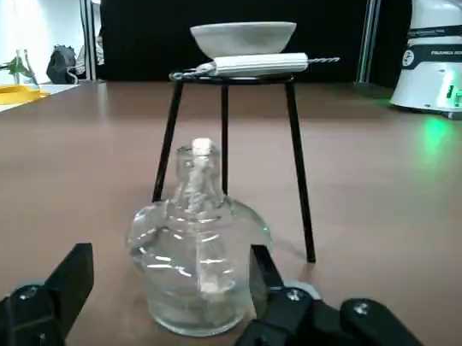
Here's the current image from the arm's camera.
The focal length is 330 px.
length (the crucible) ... 0.058 m
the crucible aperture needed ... 0.018 m
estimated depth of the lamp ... 0.152 m
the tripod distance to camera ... 0.296 m
